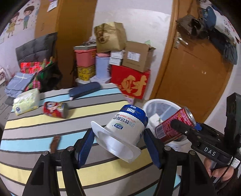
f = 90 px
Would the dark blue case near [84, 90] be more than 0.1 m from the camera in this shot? yes
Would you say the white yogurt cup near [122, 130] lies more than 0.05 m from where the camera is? yes
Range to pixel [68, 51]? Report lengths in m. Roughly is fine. Estimated at 0.77 m.
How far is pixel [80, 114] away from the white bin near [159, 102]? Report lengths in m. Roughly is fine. Approximately 0.34 m.
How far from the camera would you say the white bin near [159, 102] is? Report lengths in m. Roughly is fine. Around 0.41 m.
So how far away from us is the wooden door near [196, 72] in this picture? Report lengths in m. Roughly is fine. Approximately 0.66 m.
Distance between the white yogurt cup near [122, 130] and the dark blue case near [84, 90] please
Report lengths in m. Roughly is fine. Somewhere around 0.31 m.
